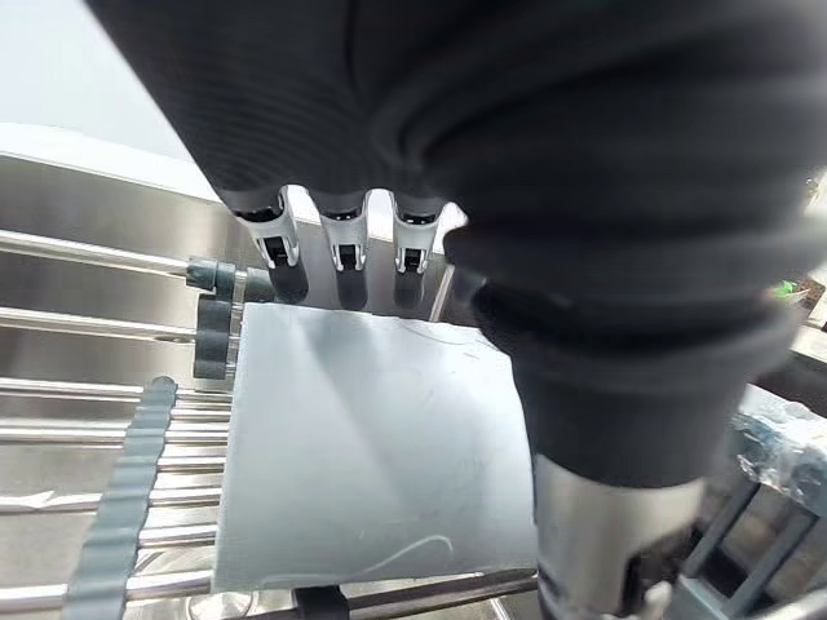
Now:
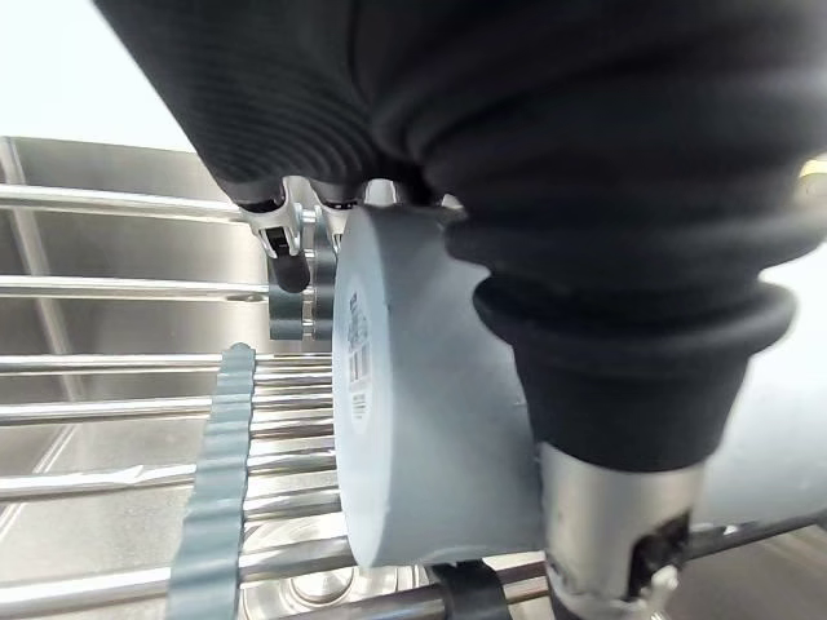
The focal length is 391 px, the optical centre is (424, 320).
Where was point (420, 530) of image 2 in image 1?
[282, 550]
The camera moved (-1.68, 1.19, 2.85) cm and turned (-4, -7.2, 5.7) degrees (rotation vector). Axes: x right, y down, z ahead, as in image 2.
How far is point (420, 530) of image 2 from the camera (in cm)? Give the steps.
Same point in image 1: (282, 550)
Lens distortion: small
With the camera's turn undone = (282, 550) rotated by (4, 7.2, -5.7) degrees = (360, 518)
Parallax in x = 360 − 420 = -60 px
Pixels from centre = 360 − 424 = -64 px
Depth = (focal length × move right − pixels from centre × move ahead) / parallax = (391 × (-1.68) − (-64) × 2.85) / (-60) = (-656.88 − (-182.4)) / (-60) = -474.48 / (-60) = 7.9 cm
